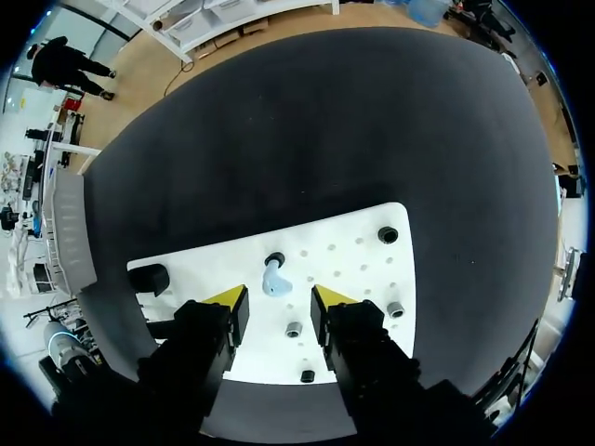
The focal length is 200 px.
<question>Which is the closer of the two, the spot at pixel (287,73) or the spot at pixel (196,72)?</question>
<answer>the spot at pixel (287,73)</answer>
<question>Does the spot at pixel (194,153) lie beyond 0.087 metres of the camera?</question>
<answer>yes</answer>
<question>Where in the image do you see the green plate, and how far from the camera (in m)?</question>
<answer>green plate not visible</answer>
